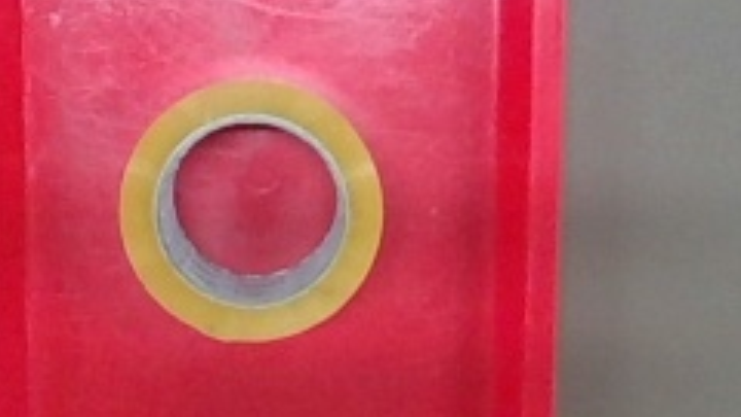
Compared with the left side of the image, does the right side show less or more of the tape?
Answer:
less
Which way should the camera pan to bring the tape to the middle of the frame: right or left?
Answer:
left
